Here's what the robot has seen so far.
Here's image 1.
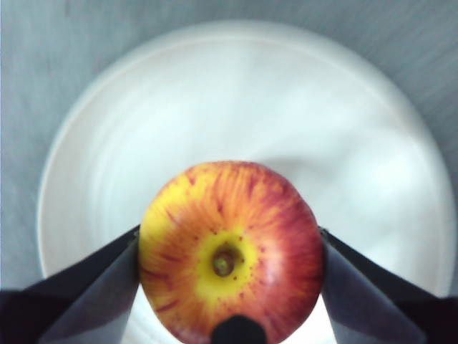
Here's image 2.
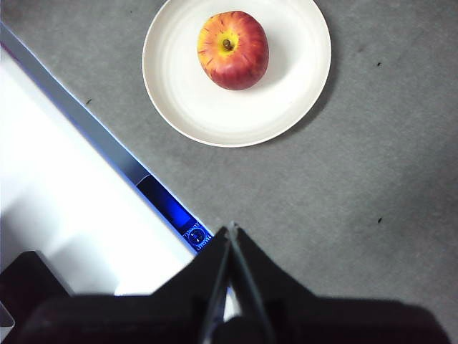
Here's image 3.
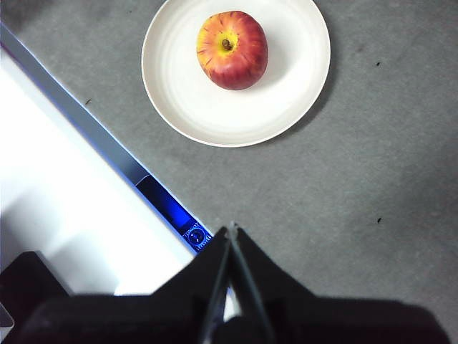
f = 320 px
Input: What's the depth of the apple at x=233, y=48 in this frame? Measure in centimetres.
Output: 30.6 cm
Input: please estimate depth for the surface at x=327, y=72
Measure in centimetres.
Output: 35.4 cm
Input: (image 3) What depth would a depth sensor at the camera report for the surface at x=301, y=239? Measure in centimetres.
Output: 33.2 cm
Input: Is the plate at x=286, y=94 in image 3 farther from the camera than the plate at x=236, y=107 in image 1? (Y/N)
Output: Y
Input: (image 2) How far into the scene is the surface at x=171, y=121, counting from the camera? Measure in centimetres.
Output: 34.7 cm
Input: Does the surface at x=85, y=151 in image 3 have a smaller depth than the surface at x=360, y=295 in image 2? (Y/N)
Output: N
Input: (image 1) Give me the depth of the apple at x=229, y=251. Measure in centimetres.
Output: 10.9 cm
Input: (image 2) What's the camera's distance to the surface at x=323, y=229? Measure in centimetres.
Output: 33.1 cm
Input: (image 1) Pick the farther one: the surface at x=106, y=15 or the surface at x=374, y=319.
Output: The surface at x=106, y=15
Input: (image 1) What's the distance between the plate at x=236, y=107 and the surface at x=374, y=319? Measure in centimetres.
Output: 12.9 cm
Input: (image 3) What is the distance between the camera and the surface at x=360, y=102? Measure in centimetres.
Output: 34.4 cm
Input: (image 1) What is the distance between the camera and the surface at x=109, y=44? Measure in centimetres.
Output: 19.8 cm
